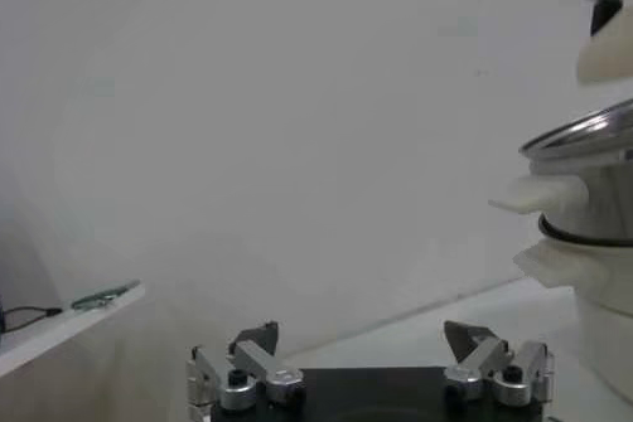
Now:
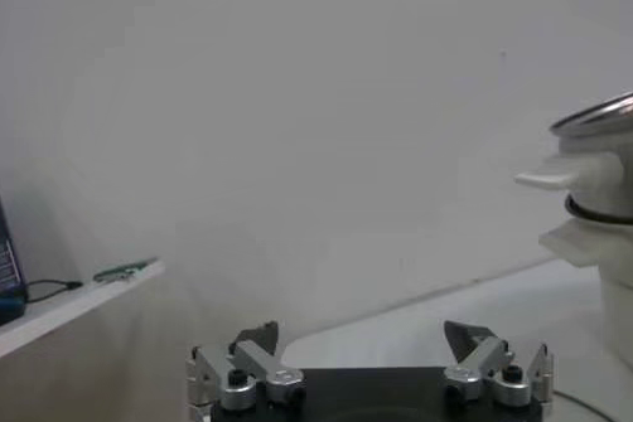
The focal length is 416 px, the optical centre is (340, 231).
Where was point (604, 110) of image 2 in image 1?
[571, 129]
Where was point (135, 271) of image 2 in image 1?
[114, 297]
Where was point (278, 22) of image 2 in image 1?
[256, 44]
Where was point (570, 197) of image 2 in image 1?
[543, 217]
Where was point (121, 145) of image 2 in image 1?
[101, 168]
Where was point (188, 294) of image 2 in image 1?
[171, 316]
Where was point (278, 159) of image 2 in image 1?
[259, 179]
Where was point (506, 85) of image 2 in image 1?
[482, 102]
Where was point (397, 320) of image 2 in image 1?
[382, 338]
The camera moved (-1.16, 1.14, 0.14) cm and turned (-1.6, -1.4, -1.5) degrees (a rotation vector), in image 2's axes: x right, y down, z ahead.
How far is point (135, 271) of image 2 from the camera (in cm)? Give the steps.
In image 1: (114, 297)
Lens distortion: small
With the camera's turn undone = (114, 297) rotated by (1.6, 1.4, 1.5) degrees = (126, 279)
Disparity in x = 126 − 135 = -9 px, too small to triangulate
Depth by eye ≈ 53.8 cm
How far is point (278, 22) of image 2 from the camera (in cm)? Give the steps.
In image 1: (256, 44)
Lens distortion: small
With the camera's turn undone = (256, 44) rotated by (1.6, 1.4, 1.5) degrees = (271, 29)
Disparity in x = 271 − 278 = -7 px, too small to triangulate
Depth by eye ≈ 62.9 cm
